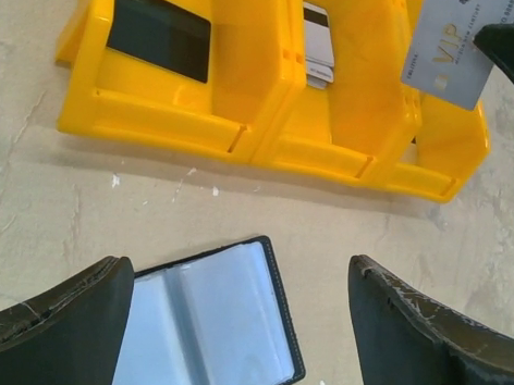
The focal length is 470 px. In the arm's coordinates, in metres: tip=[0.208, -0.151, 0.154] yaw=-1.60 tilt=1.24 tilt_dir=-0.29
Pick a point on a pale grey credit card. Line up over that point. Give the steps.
Pale grey credit card: pixel (464, 32)
Where the gripper would land: (89, 300)
Error right in the picture: about 0.152 m
Error up in the picture: about 0.152 m
Picture right, in the arm's axes = (cos(yaw), sin(yaw)) = (cos(-1.60), sin(-1.60)) = (-0.029, -1.000)
Picture up, in the arm's axes = (-sin(yaw), cos(yaw)) = (1.000, -0.029)
Move = error right * picture right + error up * picture up = 0.152 * (-0.029, -1.000) + 0.152 * (1.000, -0.029) = (0.148, -0.156) m
Target = tip + move = (0.208, -0.151) + (0.148, -0.156) = (0.356, -0.307) m
Length of the move = sqrt(0.148^2 + (-0.156)^2) = 0.215 m
Already lined up (within 0.02 m)? 0.215 >= 0.02, so no
